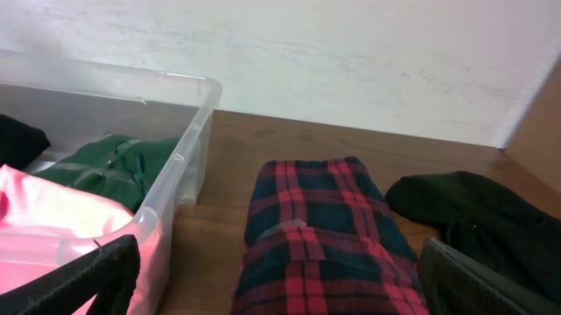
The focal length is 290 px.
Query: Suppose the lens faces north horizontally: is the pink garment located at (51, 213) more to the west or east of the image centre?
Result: West
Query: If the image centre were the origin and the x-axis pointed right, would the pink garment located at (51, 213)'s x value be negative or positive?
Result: Negative
